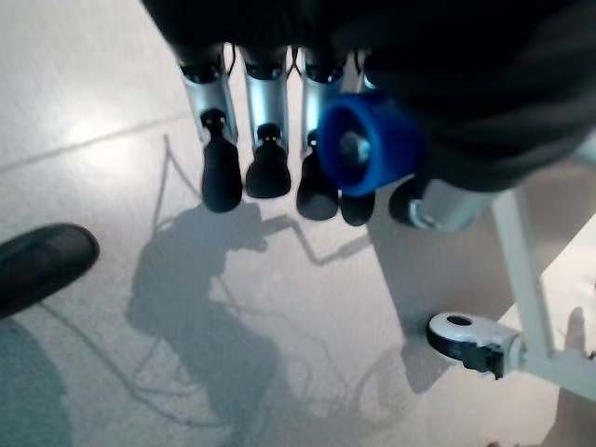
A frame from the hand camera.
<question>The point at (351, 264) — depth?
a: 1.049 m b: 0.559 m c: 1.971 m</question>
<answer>b</answer>
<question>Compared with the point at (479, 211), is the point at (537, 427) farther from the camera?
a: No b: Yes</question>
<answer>b</answer>
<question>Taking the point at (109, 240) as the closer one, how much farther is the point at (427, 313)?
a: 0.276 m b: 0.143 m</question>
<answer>a</answer>
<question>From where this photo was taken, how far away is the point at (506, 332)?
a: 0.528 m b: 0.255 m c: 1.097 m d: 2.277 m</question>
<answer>a</answer>
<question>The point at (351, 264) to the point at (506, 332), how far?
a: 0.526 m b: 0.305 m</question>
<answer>b</answer>
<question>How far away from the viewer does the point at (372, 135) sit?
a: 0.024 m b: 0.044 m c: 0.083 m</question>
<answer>c</answer>
